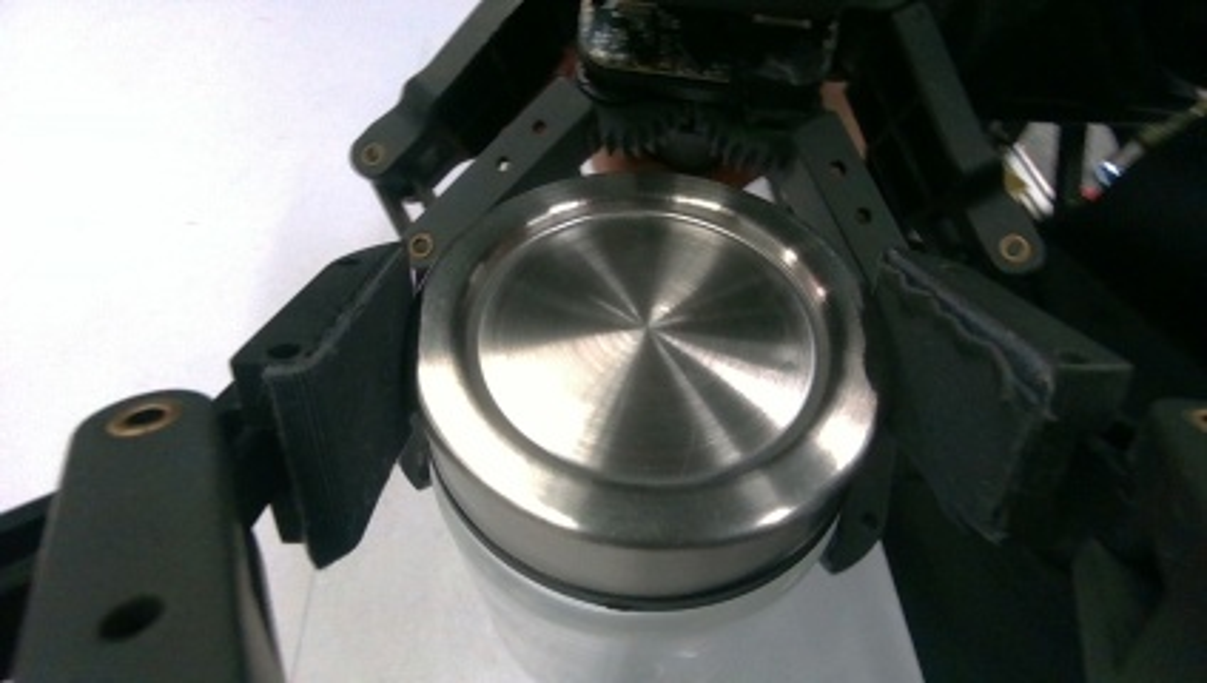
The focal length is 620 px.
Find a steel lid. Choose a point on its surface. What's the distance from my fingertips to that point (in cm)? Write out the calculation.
Where the fingertips would meet: at (631, 315), depth: about 10.8 cm
Steel lid: at (647, 396), depth: about 8.5 cm
Ahead = object depth - fingertip depth = 8.5 - 10.8 = -2.3 cm
Right of the fingertips: about 0.1 cm
Down from the fingertips: about 1.2 cm
Total distance = sqrt(ahead^2 + right^2 + down^2) = sqrt((-2.3)^2 + 0.1^2 + 1.2^2) = 2.6 cm
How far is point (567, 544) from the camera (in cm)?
7.6
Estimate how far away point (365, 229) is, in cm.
31.4
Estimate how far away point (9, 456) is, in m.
0.237
